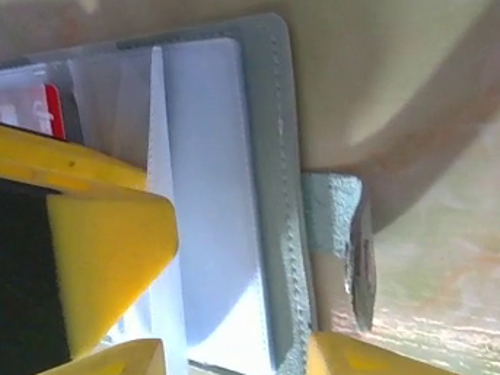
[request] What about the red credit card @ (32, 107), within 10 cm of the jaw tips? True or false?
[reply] False.
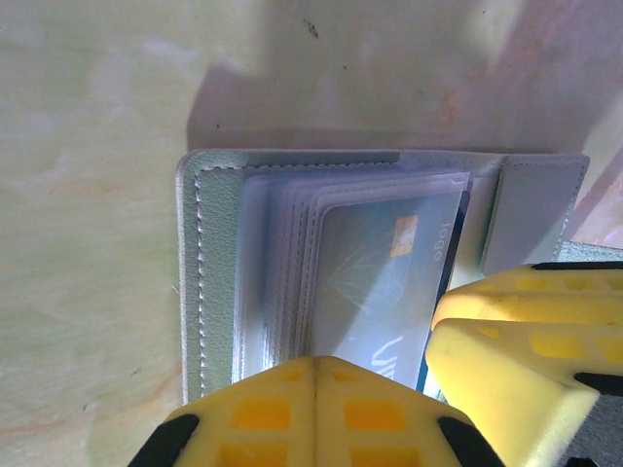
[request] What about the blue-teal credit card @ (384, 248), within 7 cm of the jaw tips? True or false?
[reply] True.
